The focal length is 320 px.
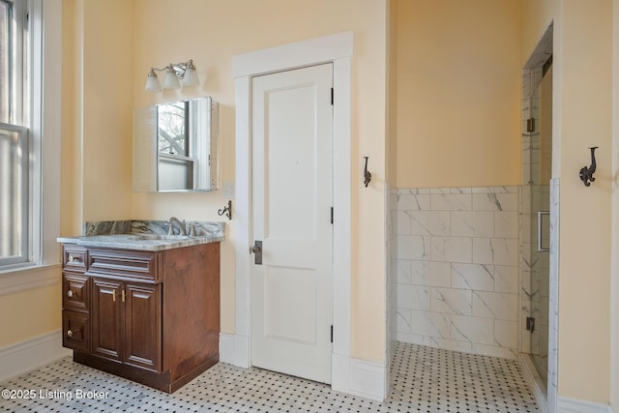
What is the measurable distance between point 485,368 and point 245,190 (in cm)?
217

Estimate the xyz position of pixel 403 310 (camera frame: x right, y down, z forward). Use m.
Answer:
(0.82, 0.91, 2.80)

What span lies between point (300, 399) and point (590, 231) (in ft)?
5.91

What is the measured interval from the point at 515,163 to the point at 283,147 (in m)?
1.79

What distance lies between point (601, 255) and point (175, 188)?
2.66 metres

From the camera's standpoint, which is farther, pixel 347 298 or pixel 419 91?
pixel 419 91

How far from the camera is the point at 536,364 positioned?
219cm

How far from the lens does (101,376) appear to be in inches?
86.4

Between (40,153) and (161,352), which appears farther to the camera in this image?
(40,153)

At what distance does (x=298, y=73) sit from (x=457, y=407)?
7.48ft

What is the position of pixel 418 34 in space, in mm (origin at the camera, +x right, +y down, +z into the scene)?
(928, -1469, 2734)

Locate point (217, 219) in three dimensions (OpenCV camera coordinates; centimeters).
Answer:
(-71, 10, 246)

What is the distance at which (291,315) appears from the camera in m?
2.20

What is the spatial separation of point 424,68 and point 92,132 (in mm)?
2792

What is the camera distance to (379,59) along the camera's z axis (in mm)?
1951

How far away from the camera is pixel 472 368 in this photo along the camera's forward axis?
2.32 metres

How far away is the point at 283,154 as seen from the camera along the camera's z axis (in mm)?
2229

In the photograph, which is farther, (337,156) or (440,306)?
(440,306)

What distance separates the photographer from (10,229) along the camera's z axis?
7.52 ft

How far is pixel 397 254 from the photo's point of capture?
111 inches

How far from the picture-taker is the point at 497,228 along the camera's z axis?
2523 mm
